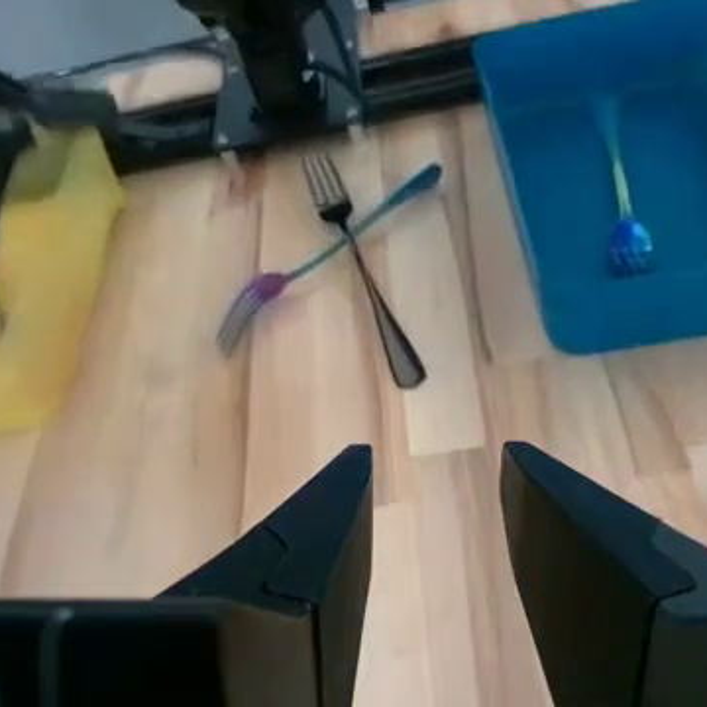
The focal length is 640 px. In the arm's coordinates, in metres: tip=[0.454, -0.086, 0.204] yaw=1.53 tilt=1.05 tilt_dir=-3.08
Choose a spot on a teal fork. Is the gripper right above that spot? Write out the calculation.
Teal fork: at (621, 199)
Where the gripper would land: (497, 704)
Gap right in the image ≈ 0.112 m
Gap up in the image ≈ 0.284 m
Image right, in the arm's axes = (cos(yaw), sin(yaw)) = (cos(1.53), sin(1.53)) = (0.041, 0.999)
Image up, in the arm's axes = (-sin(yaw), cos(yaw)) = (-0.999, 0.041)
Move = gap right · image right + gap up · image up = 0.112 · (0.041, 0.999) + 0.284 · (-0.999, 0.041) = (-0.279, 0.124) m
Target = tip + move = (0.454, -0.086) + (-0.279, 0.124) = (0.175, 0.038) m
Distance to move = √((-0.279)² + 0.124²) = 0.305 m
Lined up (within 0.02 m)? 0.305 ≥ 0.02, so no
